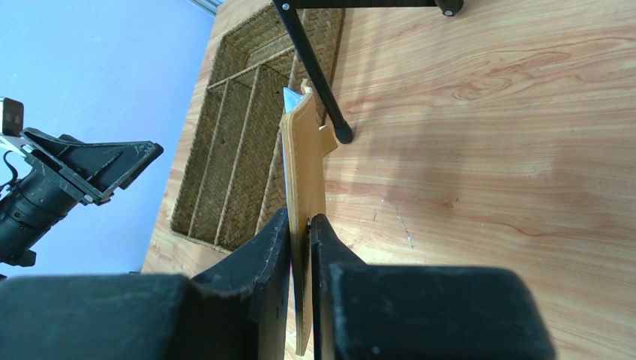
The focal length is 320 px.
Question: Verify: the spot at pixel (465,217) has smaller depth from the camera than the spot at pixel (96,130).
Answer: Yes.

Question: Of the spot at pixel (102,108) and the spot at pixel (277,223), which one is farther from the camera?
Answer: The spot at pixel (102,108).

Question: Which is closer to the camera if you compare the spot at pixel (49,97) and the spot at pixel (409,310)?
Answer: The spot at pixel (409,310).

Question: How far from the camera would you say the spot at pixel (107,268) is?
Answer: 29.8 in.

